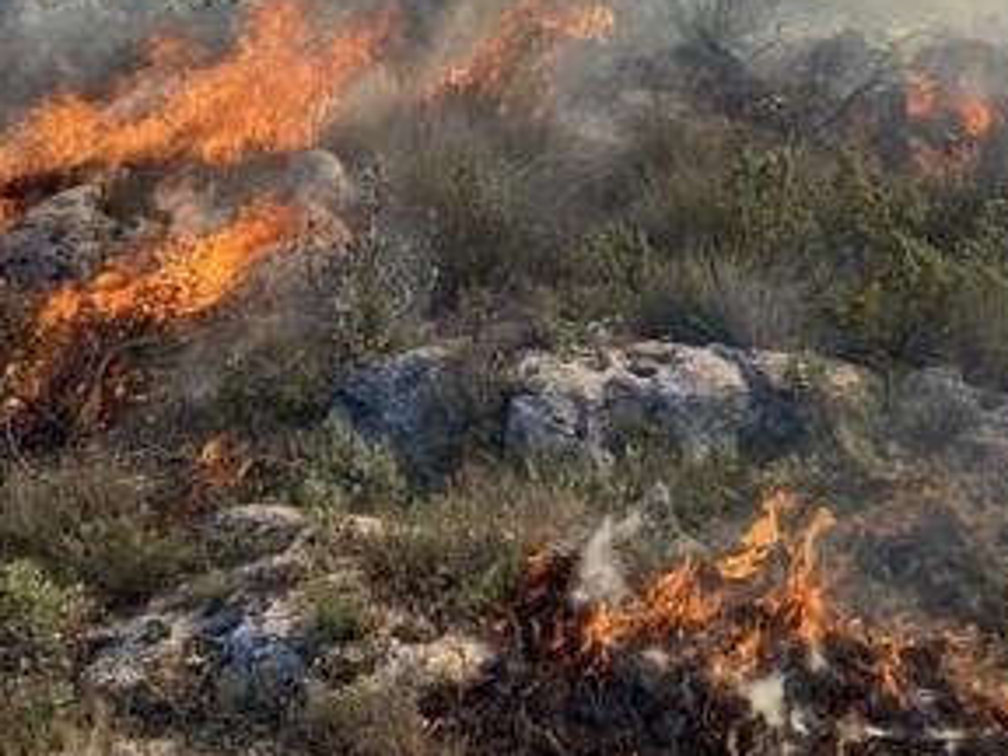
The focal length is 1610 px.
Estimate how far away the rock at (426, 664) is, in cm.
536.3
